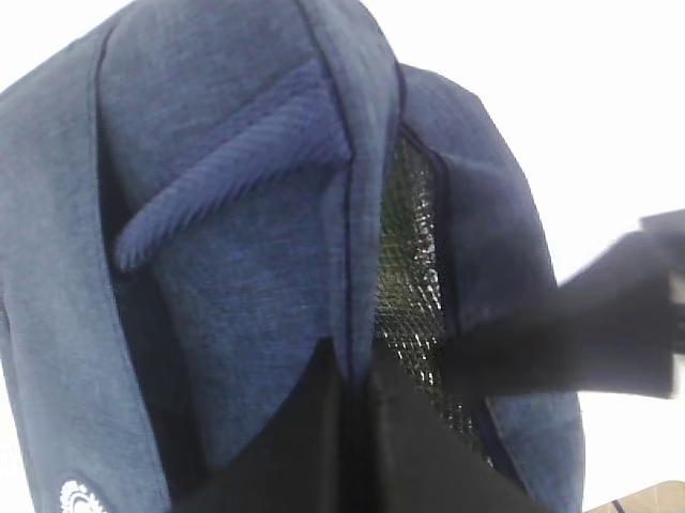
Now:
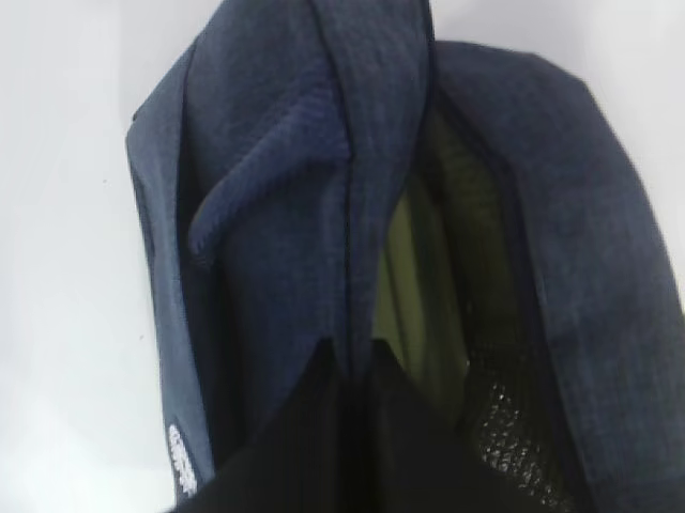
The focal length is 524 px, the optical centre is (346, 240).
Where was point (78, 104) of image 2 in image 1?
out of view
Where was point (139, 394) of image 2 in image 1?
out of view
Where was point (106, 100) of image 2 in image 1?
out of view
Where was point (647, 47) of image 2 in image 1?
[481, 35]
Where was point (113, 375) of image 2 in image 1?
out of view
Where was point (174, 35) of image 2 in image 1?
out of view
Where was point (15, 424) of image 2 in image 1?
out of view
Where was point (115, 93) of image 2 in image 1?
out of view
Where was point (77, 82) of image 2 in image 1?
out of view
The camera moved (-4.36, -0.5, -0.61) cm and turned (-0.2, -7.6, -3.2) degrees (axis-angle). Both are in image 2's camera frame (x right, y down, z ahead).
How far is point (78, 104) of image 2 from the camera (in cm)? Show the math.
Same point in image 1: out of view, so can't triangulate
Depth by eye ≈ 24.7 cm
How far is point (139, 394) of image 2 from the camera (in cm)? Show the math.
Same point in image 1: out of view, so can't triangulate
Depth by eye ≈ 25.0 cm
